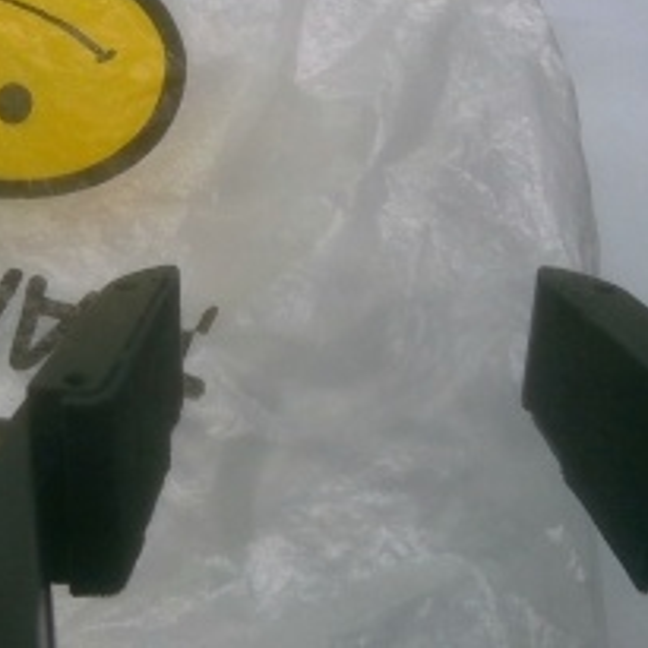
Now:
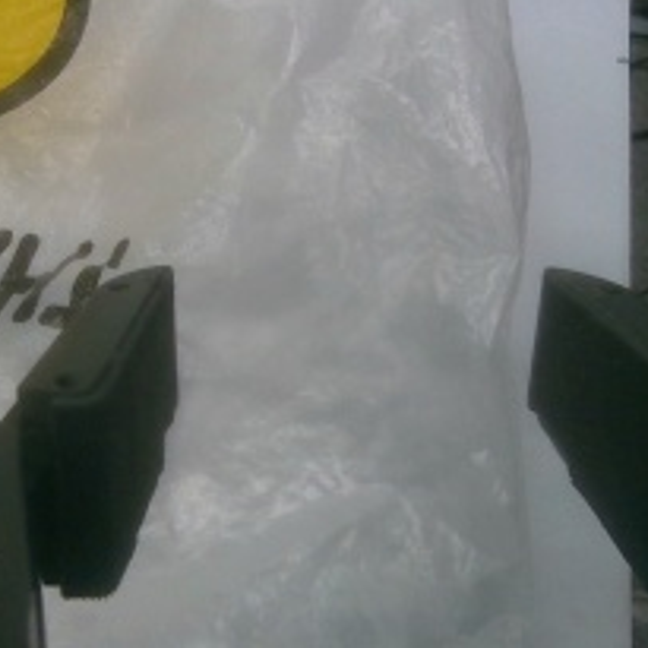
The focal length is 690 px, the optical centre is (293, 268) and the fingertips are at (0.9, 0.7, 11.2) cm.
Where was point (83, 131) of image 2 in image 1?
[172, 203]
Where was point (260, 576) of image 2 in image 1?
[338, 640]
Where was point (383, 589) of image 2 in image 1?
out of view
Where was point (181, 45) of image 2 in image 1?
[273, 130]
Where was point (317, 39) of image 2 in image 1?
[400, 130]
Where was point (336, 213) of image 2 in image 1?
[415, 291]
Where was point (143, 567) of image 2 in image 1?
[220, 624]
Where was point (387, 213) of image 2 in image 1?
[463, 292]
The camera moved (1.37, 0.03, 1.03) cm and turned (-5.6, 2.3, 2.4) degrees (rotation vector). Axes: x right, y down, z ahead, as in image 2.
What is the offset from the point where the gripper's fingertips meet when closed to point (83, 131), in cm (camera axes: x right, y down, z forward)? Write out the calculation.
Match in image 1: (172, 203)
Lens distortion: small
Without the rotation = (172, 203) rotated by (5.6, -2.3, -2.4) degrees = (137, 139)
Disparity in x = 137 - 83 = 54 px
Pixels from centre = 137 - 293 = -156 px
Depth = (focal length * move right - pixels from centre * move ahead) / disparity = (690 * 1.37 - (-156) * 1.03) / 54 = (945.3 - (-160.68)) / 54 = 1105.98 / 54 = 20.5 cm
Right of the camera = (x - centre x) * depth / focal length = (83 - 293) * 20.5 / 690 = -6.2 cm
Down from the camera = (y - centre y) * depth / focal length = (131 - 268) * 20.5 / 690 = -4.1 cm
Offset = (right, down, depth) - fingertips = (-6.2, -4.1, 20.5) - (0.9, 0.7, 11.2) = (-7.1, -4.8, 9.3) cm
Is that point where the fingertips would close? no
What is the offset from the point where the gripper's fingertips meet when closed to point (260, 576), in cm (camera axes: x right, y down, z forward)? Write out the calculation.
Match in image 1: (338, 640)
Lens distortion: small
Without the rotation = (338, 640) rotated by (5.6, -2.3, -2.4) degrees = (322, 555)
Disparity in x = 322 - 260 = 62 px
Pixels from centre = 322 - 293 = 29 px
Depth = (focal length * move right - pixels from centre * move ahead) / disparity = (690 * 1.37 - 29 * 1.03) / 62 = (945.3 - 29.87) / 62 = 915.43 / 62 = 14.8 cm
Right of the camera = (x - centre x) * depth / focal length = (260 - 293) * 14.8 / 690 = -0.7 cm
Down from the camera = (y - centre y) * depth / focal length = (576 - 268) * 14.8 / 690 = 6.6 cm
Offset = (right, down, depth) - fingertips = (-0.7, 6.6, 14.8) - (0.9, 0.7, 11.2) = (-1.6, 5.9, 3.6) cm
Is that point where the fingertips would close? no
